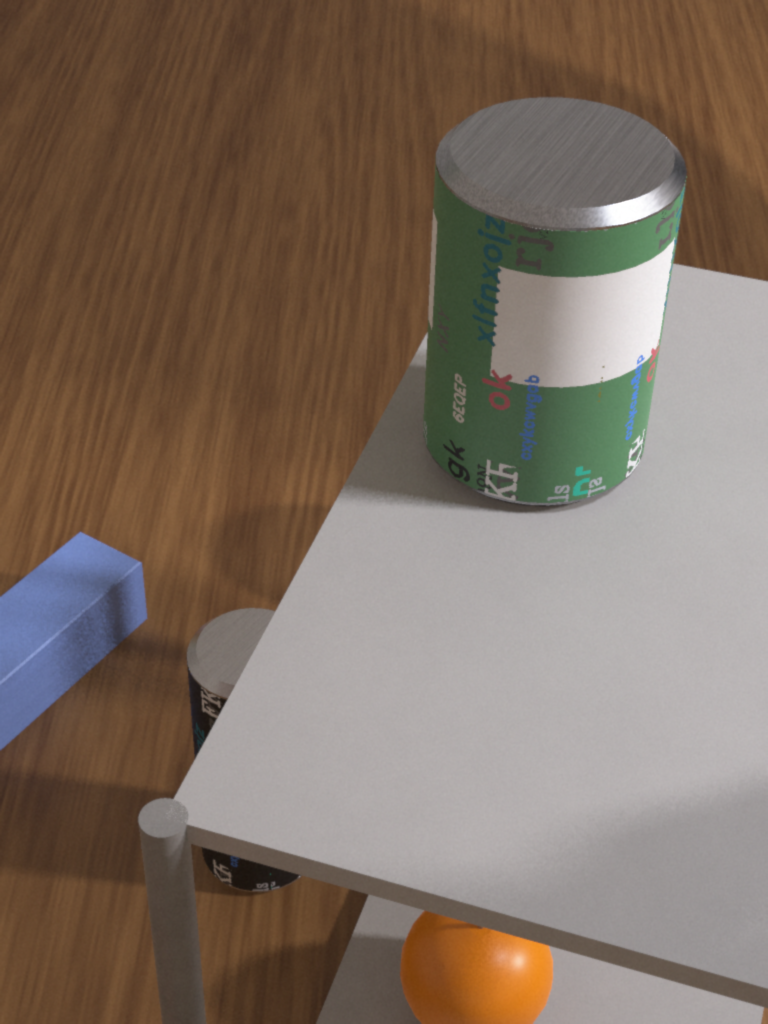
Measured from the camera, the can @ (548, 296) is 486 mm away.
Of the point at (309, 344) and the point at (734, 386), the one farther from the camera is the point at (309, 344).
The front-to-back separation from the point at (527, 767) back to the point at (91, 29) is 962 mm.
Between the point at (32, 385) and the point at (563, 301), the one lying at greater depth is the point at (32, 385).
